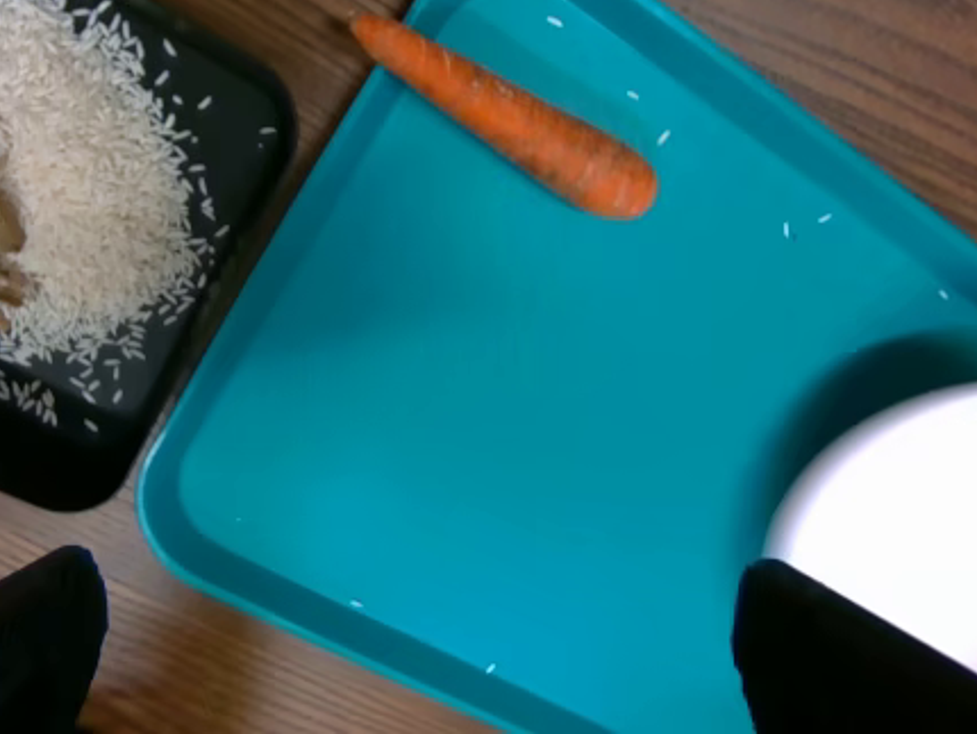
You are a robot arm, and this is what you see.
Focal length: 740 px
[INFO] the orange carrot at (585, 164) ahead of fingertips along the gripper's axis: 0.197 m
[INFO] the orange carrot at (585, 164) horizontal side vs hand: right
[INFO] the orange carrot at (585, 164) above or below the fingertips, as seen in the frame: above
